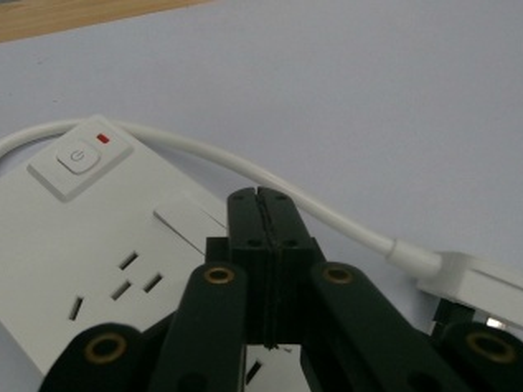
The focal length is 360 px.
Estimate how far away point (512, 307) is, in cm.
11.6
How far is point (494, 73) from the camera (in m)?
0.23
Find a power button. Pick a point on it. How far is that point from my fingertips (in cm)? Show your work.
Where the fingertips would meet: pixel (248, 221), depth ~ 11.4 cm
Power button: pixel (78, 155), depth ~ 15.3 cm
Ahead = object depth - fingertip depth = 15.3 - 11.4 = 3.9 cm
Right of the fingertips ~ -6.9 cm
Down from the fingertips ~ -2.6 cm
Distance = sqrt(ahead**2 + right**2 + down**2) = sqrt(3.9**2 + (-6.9)**2 + (-2.6)**2) = 8.3 cm
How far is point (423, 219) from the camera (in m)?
0.17
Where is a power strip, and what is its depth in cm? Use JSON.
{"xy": [73, 242], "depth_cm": 13.4}
